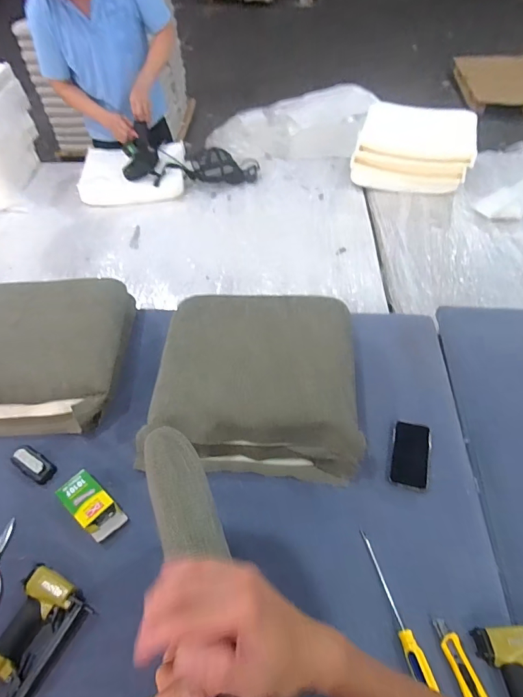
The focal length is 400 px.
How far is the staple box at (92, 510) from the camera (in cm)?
84.1
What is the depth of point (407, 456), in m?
0.874
